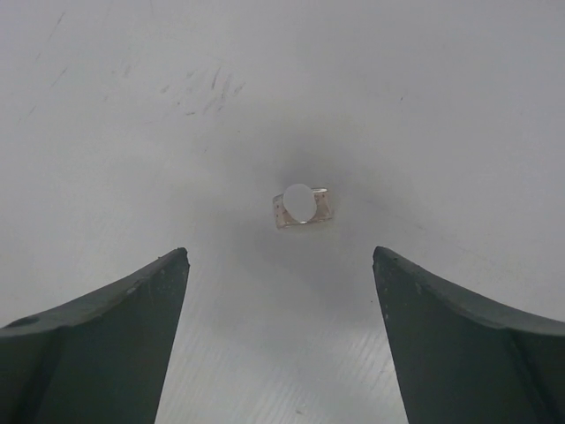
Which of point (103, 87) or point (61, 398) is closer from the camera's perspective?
point (61, 398)

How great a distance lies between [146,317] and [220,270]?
5.00 inches

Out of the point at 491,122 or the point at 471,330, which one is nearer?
the point at 471,330

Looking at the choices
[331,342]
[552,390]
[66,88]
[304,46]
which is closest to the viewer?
[552,390]

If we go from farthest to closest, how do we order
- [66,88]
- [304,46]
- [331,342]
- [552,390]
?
[66,88] > [304,46] > [331,342] > [552,390]

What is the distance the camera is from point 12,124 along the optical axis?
267 mm

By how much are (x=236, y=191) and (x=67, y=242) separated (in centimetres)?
13.0

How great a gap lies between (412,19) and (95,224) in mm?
265

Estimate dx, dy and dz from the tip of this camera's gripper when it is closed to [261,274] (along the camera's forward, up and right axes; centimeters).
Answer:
(7.8, -2.0, -1.3)

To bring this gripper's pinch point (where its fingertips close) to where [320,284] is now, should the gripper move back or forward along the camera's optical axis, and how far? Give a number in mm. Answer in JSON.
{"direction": "forward", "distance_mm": 72}

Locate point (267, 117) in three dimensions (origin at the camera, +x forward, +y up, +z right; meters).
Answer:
(0.240, 0.069, -0.011)

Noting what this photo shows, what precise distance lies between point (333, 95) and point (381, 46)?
48mm

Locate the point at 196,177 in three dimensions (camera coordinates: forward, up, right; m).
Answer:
(0.241, 0.027, -0.061)

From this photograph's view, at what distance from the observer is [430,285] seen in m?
0.100

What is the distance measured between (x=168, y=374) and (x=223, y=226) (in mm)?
105

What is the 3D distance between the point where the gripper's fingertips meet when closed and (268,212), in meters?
0.085

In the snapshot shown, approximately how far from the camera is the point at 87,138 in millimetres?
256

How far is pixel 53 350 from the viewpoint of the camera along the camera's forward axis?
0.062m

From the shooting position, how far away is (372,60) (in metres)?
0.235

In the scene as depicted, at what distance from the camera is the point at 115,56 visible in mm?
262

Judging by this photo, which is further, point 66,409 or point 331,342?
point 331,342

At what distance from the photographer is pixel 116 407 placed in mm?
86

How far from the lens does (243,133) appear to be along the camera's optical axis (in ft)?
0.790

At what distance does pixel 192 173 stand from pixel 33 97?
0.149m

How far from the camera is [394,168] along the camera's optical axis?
0.738 feet

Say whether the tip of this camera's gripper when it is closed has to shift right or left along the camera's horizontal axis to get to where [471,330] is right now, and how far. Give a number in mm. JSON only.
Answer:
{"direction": "right", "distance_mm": 42}

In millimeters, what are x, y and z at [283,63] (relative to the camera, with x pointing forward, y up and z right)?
(243, 109, 0)
